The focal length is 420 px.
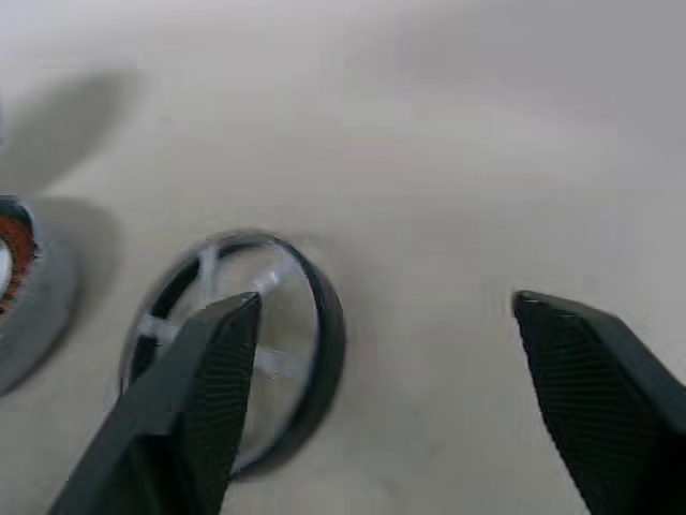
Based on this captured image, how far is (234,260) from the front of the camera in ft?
0.599

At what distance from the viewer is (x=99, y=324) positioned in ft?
0.585

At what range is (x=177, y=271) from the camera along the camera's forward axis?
162mm

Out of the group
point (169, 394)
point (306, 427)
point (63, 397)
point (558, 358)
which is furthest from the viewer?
point (63, 397)

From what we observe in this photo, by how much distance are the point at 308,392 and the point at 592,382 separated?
2.96 inches

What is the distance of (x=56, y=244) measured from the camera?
0.176 meters

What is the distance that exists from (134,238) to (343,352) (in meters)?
0.120

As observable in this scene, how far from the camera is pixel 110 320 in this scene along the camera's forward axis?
179 millimetres

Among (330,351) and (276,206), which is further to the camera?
(276,206)

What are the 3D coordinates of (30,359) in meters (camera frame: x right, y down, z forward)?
(-0.120, 0.039, 0.165)

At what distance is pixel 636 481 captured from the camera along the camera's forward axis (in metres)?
0.061

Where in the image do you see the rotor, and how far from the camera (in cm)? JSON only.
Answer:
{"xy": [327, 321], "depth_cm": 13.0}

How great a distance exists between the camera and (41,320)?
164 millimetres

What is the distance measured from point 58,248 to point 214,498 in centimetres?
15.2

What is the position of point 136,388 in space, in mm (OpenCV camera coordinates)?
(-30, 19, 62)

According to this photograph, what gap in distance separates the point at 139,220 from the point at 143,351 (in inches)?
2.85

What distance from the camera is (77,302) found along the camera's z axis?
0.186 meters

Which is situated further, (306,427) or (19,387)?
(19,387)
